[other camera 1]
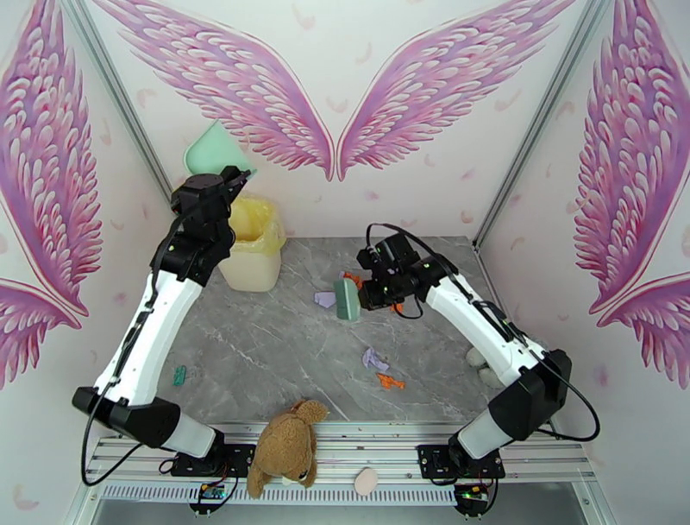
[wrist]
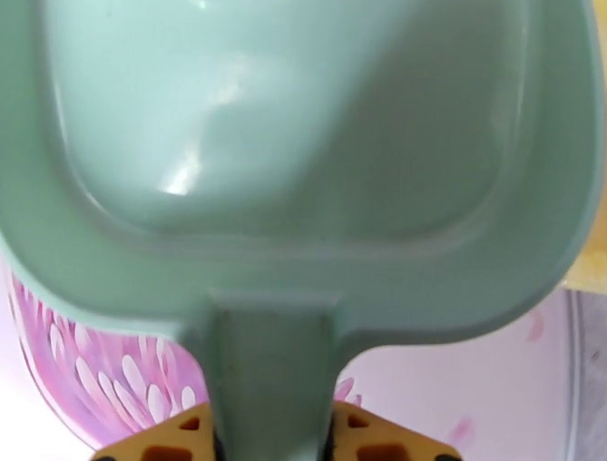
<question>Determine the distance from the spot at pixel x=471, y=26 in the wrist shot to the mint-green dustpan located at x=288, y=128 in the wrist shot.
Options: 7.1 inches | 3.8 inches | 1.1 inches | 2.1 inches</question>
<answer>2.1 inches</answer>
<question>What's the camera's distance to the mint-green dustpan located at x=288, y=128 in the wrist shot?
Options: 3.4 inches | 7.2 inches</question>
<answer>3.4 inches</answer>
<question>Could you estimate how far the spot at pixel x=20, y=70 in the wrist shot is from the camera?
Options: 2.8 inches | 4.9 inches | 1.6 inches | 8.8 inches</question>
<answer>2.8 inches</answer>
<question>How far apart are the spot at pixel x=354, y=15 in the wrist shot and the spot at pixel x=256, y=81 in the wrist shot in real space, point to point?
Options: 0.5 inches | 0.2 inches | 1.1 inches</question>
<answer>1.1 inches</answer>
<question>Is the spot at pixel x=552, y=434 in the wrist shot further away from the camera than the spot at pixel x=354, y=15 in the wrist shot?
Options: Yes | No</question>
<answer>Yes</answer>
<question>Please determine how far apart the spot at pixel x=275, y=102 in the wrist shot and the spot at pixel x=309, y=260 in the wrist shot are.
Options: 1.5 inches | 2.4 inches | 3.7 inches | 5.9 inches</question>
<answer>1.5 inches</answer>
